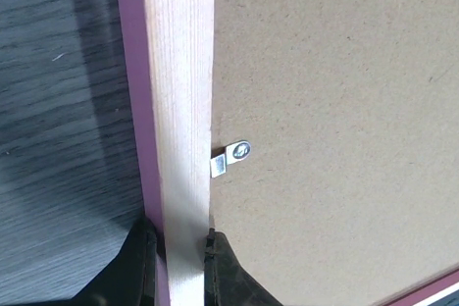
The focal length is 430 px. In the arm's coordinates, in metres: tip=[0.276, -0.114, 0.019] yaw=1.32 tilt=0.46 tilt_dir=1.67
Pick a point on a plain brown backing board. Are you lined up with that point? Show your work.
Plain brown backing board: at (414, 63)
Going straight down, the gripper lands at: (179, 225)
Offset right in the image ≈ 0.086 m
Offset up in the image ≈ 0.049 m
Image right, in the arm's axes = (cos(yaw), sin(yaw)) = (cos(1.32), sin(1.32)) = (0.248, 0.969)
Image up, in the arm's axes = (-sin(yaw), cos(yaw)) = (-0.969, 0.248)
Move = offset right × image right + offset up × image up = 0.086 × (0.248, 0.969) + 0.049 × (-0.969, 0.248) = (-0.026, 0.095) m
Target = tip + move = (0.276, -0.114) + (-0.026, 0.095) = (0.250, -0.019) m
Length of the move = √((-0.026)² + 0.095²) = 0.098 m
Lined up (within 0.02 m)? 0.098 ≥ 0.02, so no
